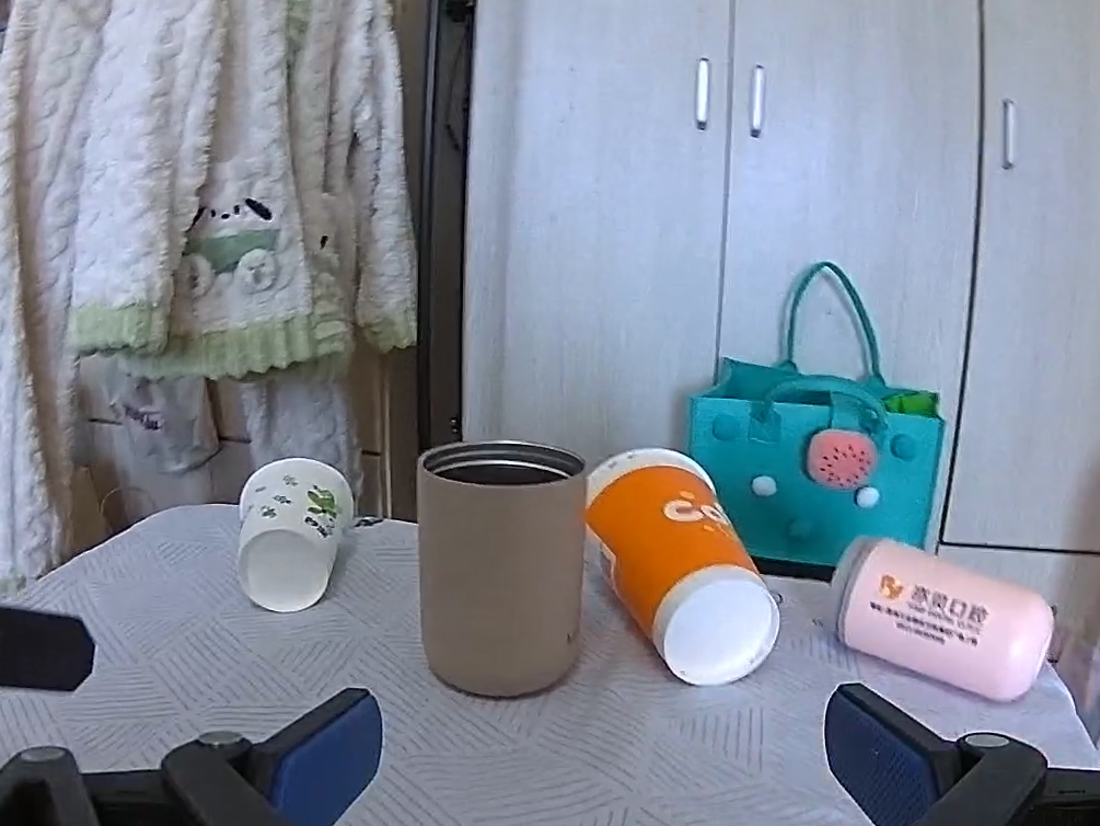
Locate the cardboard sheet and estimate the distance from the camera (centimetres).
This image doesn't seem to have a cardboard sheet in it.
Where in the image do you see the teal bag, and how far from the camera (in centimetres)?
[817, 454], 87 centimetres
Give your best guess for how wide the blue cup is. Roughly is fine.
There isn't a blue cup in this view.
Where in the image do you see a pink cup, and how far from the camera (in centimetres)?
[948, 618], 36 centimetres
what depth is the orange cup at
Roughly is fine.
That's 37 centimetres.
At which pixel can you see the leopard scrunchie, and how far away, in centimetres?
This image doesn't seem to have a leopard scrunchie in it.
